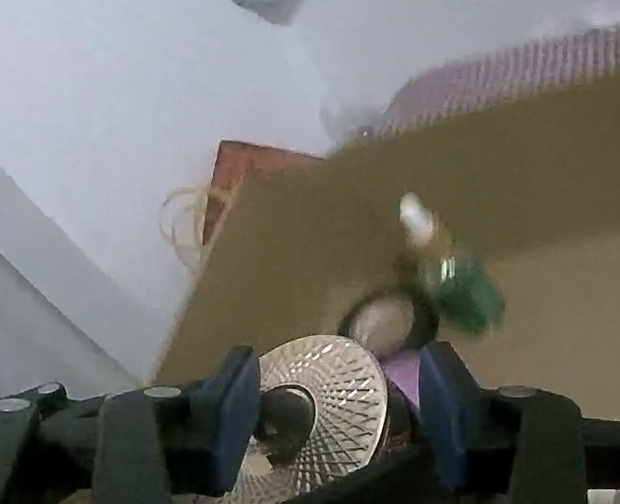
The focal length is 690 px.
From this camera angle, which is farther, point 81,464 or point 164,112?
point 164,112

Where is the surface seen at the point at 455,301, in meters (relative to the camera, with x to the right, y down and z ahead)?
(0.078, 0.027, 0.364)

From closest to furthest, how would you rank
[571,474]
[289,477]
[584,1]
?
1. [571,474]
2. [289,477]
3. [584,1]

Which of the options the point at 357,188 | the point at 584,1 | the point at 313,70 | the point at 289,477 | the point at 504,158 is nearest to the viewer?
the point at 289,477

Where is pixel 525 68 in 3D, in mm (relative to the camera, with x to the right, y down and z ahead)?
(172, -145, 516)

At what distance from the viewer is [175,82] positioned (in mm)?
1017

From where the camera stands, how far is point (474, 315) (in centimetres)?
37.1

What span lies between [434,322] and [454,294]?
3.8cm

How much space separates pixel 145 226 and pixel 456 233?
0.653 metres

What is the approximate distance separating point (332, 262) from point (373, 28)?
785 mm

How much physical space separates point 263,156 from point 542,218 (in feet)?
2.250

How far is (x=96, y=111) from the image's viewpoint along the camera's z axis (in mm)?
913

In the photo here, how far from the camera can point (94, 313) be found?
1.074 metres

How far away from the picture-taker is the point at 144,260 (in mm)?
966

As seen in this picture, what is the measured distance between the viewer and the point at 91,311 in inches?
42.08

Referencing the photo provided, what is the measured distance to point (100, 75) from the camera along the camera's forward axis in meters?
0.918

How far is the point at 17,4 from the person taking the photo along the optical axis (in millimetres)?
815

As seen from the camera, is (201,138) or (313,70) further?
(313,70)

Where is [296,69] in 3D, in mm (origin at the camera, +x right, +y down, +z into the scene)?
(-26, -332, 1225)

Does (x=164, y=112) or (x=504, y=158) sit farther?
(x=164, y=112)

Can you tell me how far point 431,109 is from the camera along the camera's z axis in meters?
0.557

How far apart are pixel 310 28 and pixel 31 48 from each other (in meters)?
0.531

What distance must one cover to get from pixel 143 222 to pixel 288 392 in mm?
854
